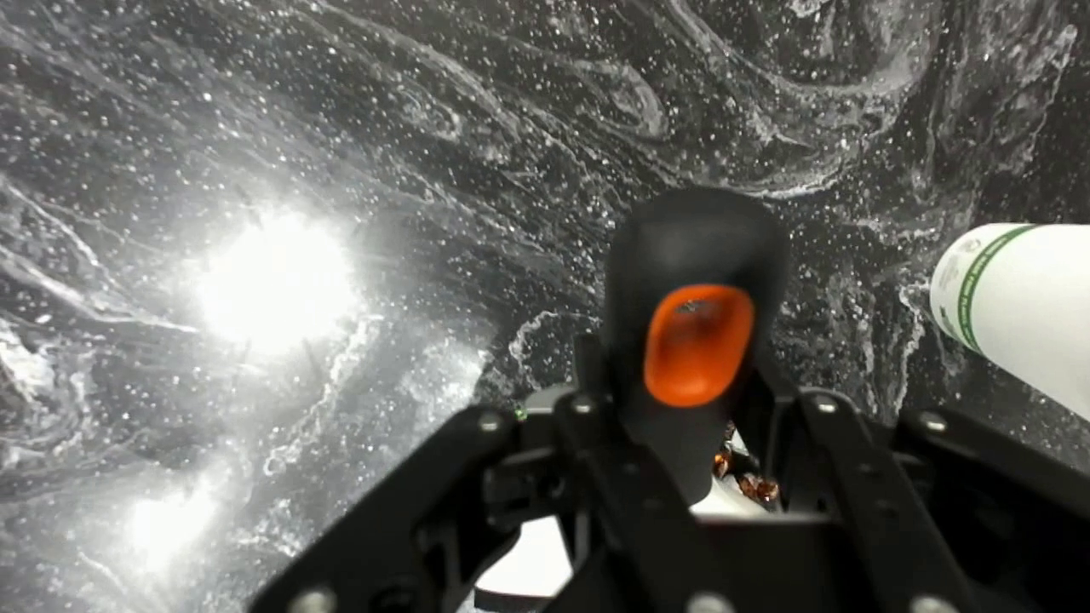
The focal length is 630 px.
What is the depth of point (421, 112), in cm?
27.2
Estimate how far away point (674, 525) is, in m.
0.085
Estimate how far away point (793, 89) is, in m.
0.283
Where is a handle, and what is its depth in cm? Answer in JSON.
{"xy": [698, 258], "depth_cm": 12.2}
